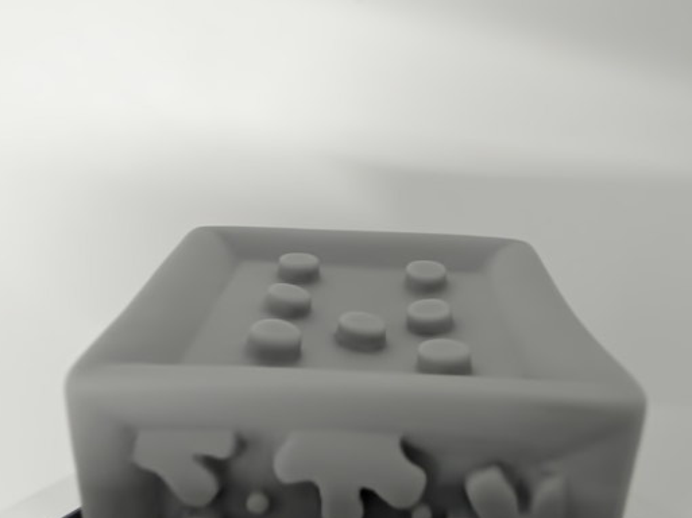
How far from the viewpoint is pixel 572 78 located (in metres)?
0.153

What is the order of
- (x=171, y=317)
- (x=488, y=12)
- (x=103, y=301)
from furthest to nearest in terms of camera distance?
1. (x=103, y=301)
2. (x=488, y=12)
3. (x=171, y=317)

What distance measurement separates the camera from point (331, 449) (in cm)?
7.0

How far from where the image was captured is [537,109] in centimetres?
15.5

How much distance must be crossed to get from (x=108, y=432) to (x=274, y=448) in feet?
0.055

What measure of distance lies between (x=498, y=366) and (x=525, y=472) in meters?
0.011

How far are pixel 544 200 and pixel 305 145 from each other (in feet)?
0.189

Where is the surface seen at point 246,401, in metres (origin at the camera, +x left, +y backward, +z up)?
(0.010, -0.069, -0.014)

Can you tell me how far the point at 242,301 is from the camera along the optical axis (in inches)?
3.49

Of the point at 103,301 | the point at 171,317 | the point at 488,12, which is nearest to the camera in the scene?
the point at 171,317

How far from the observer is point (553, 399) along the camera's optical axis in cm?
6.9

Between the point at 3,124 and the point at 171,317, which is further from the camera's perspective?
the point at 3,124

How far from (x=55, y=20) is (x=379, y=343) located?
0.387 feet

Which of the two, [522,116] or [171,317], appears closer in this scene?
[171,317]

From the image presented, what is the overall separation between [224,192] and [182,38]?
0.035 meters

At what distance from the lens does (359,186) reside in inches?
6.33

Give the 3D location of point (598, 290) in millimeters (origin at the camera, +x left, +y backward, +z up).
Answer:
(-62, -166, -8)

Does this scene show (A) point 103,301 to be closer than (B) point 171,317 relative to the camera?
No

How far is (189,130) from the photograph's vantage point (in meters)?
0.158

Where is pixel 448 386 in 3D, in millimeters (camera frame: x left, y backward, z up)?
(-10, -69, -13)

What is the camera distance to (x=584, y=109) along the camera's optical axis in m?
0.155

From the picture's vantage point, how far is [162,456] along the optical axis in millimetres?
71

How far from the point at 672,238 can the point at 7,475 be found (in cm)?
18.1
